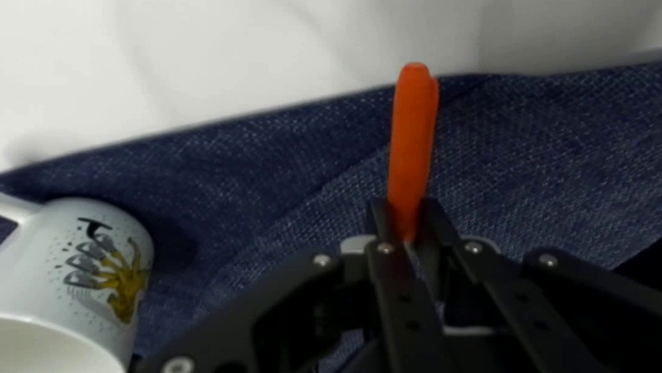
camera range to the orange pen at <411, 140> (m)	0.151
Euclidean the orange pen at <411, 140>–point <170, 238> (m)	0.175
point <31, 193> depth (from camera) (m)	0.245
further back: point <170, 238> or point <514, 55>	point <170, 238>
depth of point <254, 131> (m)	0.223
